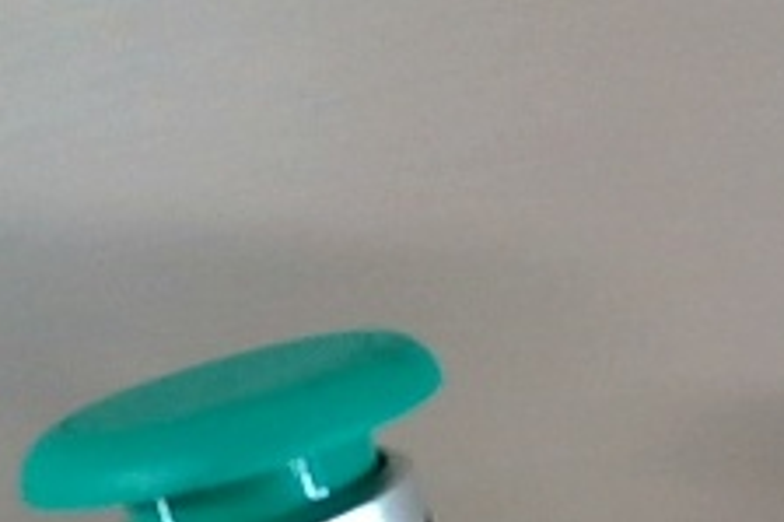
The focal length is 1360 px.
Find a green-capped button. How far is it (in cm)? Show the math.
Location: (222, 457)
Opposite edges: (29, 503), (419, 405)
Apparent size = sqrt((419 - 29)^2 + (503 - 405)^2) = 402 px
Actual size ≈ 3.5 cm
Distance = focal length * actual size / apparent size = 1360 * 3.5 / 402 = 11.8 cm
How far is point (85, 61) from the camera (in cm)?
22.8
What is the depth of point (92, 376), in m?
0.24
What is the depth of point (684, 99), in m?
0.21
